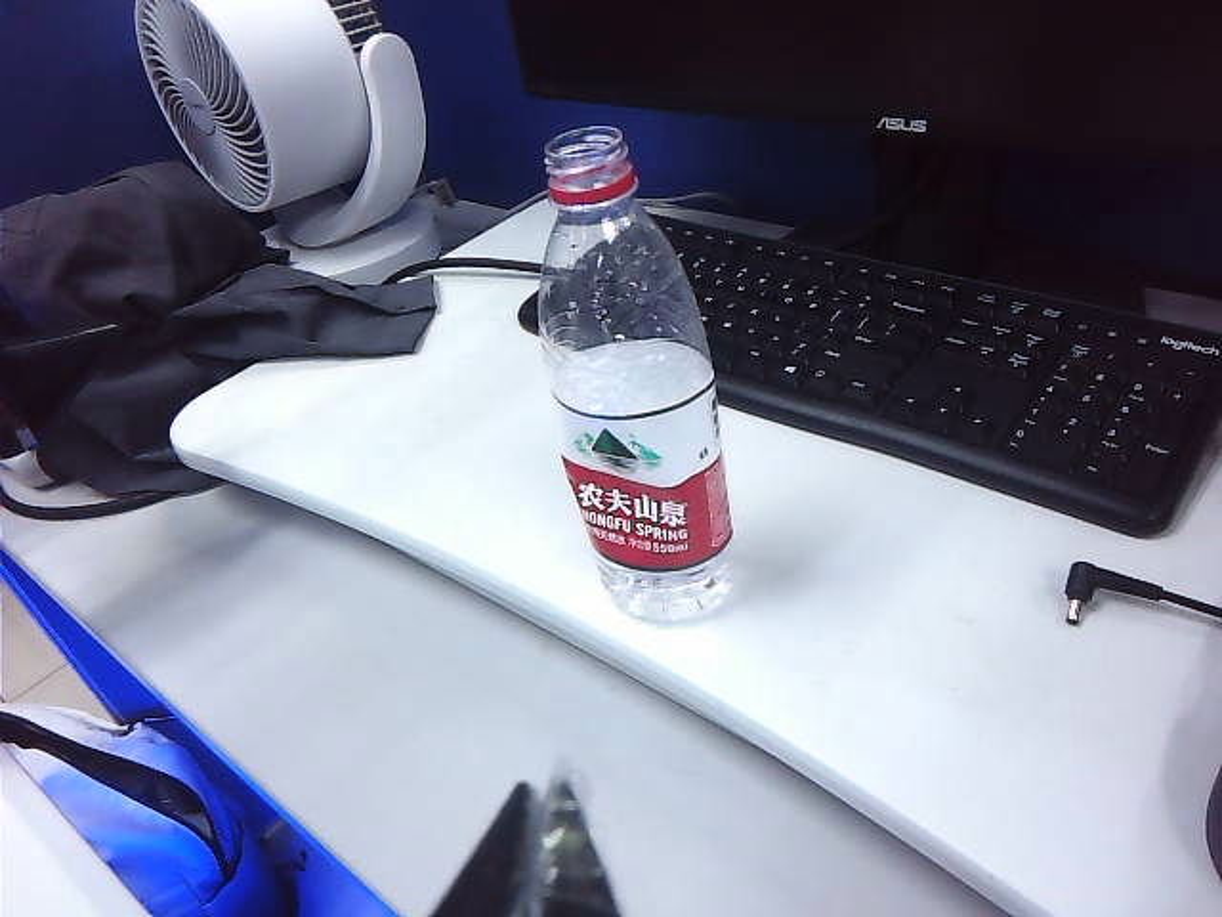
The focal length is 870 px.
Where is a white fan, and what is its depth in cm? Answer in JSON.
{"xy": [291, 100], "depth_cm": 70.2}
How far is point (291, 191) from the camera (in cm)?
76.6
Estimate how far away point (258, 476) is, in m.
0.566
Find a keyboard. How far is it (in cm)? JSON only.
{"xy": [1075, 409], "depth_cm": 46.6}
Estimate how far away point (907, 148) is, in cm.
56.0
